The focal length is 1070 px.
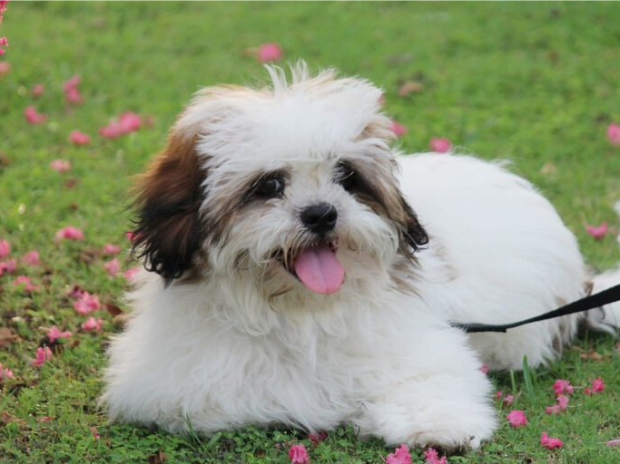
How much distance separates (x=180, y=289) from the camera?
3.40 metres

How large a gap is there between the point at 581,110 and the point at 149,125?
291 cm

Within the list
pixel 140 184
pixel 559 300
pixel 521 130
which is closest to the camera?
pixel 140 184

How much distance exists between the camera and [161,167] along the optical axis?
3.31 metres

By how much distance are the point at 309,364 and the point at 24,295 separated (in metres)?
1.71

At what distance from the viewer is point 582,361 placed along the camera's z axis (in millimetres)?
4188

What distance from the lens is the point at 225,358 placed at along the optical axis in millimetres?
3404

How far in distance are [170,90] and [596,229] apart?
11.0 feet

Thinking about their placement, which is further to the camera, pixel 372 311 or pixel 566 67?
pixel 566 67

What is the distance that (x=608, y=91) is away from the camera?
7574 millimetres

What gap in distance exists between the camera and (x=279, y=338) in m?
3.43

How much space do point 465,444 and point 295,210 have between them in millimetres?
916

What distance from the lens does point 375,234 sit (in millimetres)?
3169

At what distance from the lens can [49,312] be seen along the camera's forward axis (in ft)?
14.8

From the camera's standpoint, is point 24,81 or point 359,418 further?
point 24,81

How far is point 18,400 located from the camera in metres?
3.74

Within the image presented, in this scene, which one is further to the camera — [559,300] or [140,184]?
[559,300]

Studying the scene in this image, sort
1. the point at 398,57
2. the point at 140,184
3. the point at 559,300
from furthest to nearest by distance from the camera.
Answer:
the point at 398,57
the point at 559,300
the point at 140,184

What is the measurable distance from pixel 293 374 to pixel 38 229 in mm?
2313

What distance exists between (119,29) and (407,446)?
21.1 ft

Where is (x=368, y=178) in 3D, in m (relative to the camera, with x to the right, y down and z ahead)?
(0.17, -0.16, 3.17)

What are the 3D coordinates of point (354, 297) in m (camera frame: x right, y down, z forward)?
(0.14, 0.21, 3.40)

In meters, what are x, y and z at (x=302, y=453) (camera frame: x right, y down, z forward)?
(-0.02, 0.67, 3.24)
